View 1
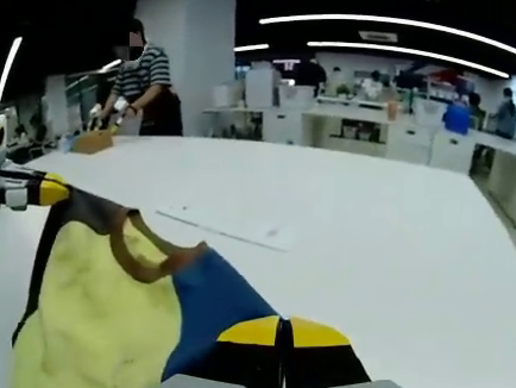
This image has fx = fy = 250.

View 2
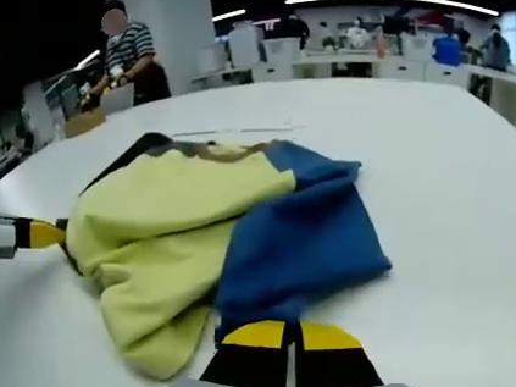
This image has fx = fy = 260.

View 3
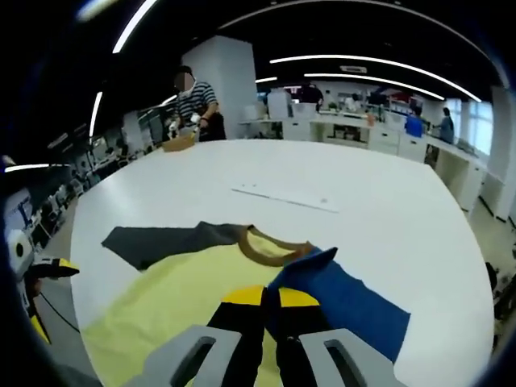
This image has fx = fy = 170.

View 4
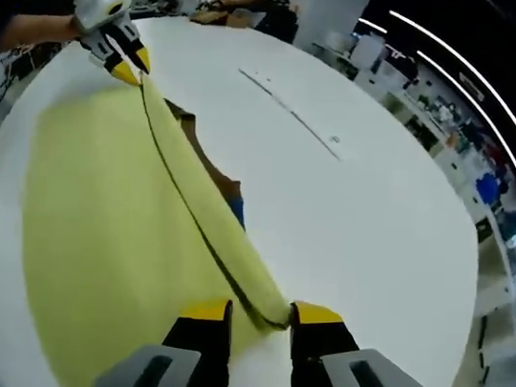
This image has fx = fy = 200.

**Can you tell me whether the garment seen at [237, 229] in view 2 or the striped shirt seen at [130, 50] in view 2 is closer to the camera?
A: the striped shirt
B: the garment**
B

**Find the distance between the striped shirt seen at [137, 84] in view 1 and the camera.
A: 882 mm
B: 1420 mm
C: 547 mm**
B

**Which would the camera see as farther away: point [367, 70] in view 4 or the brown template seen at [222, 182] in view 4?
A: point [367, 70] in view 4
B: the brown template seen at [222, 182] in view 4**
A

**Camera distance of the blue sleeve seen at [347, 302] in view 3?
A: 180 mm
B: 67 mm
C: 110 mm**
A

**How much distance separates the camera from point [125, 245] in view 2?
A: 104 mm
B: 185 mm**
B

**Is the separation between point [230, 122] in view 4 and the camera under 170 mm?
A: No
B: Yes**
A

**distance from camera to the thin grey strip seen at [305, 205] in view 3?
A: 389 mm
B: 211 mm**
A

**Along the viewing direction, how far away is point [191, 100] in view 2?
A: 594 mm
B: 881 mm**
B

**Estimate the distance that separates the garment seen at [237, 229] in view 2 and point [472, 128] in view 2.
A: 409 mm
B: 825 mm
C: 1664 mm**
A

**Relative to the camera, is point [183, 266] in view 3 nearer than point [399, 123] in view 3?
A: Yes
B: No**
A

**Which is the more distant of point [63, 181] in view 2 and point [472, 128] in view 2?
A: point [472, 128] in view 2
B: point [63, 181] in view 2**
B

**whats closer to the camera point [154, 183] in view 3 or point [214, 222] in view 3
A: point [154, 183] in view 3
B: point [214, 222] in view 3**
B

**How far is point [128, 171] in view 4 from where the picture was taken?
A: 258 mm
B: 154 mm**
B

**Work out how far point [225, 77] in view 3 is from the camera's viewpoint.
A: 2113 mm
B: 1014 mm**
A

